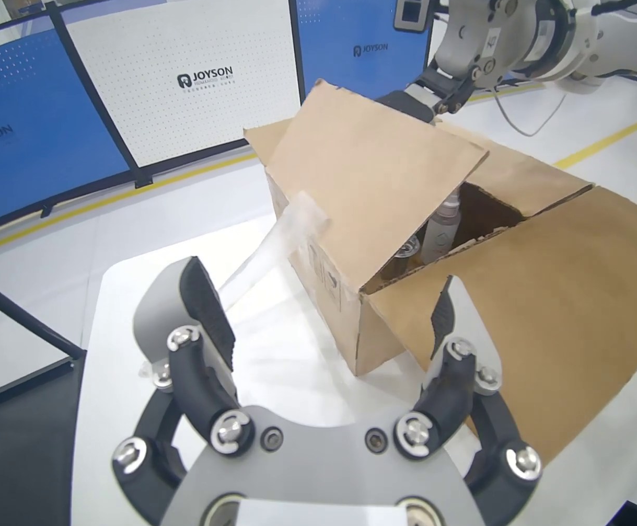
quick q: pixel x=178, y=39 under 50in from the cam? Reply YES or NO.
NO.
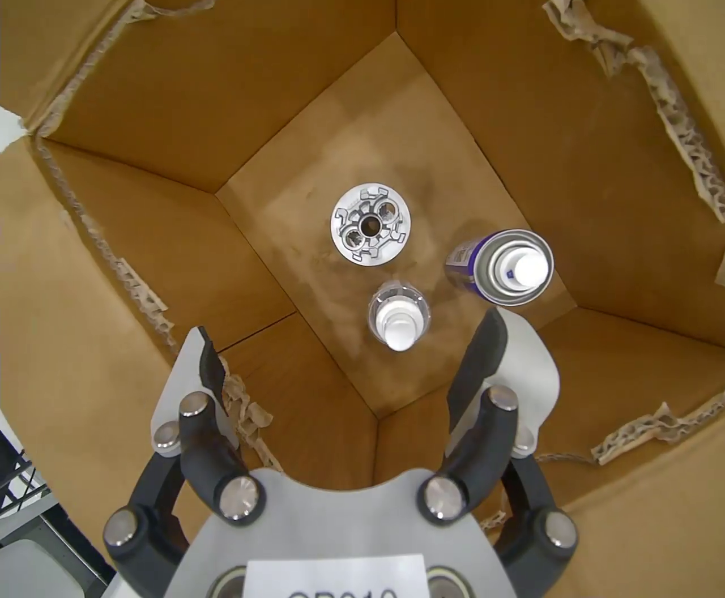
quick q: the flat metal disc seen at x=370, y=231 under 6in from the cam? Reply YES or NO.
NO.
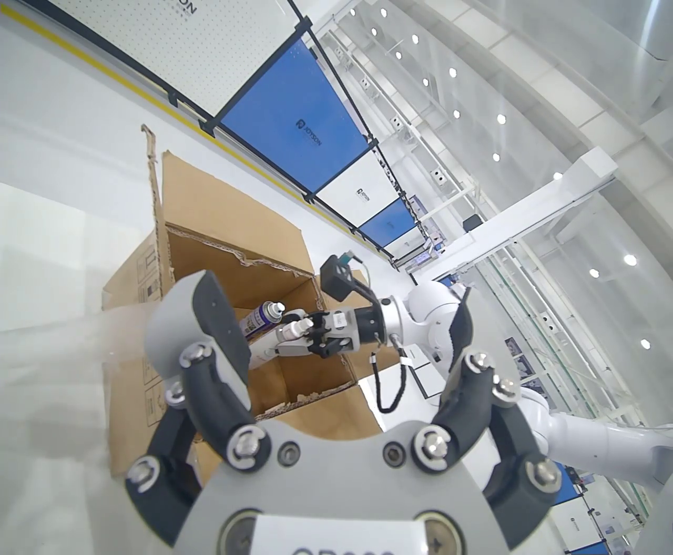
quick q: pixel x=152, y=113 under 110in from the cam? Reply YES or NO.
YES.
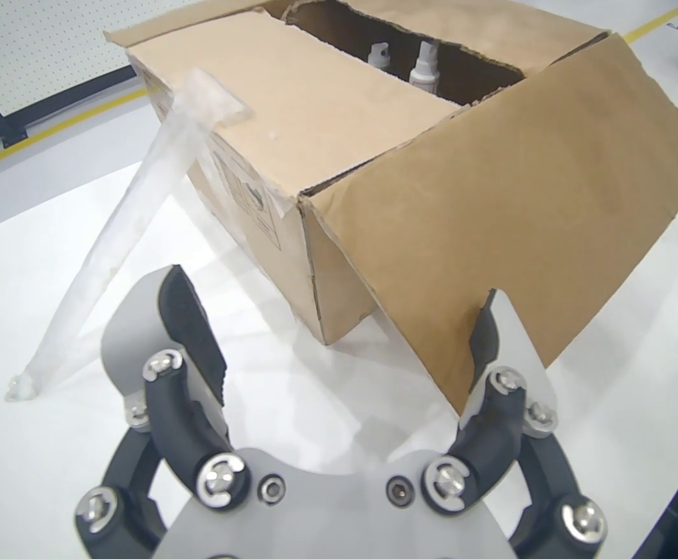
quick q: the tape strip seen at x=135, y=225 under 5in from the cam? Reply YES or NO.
NO.
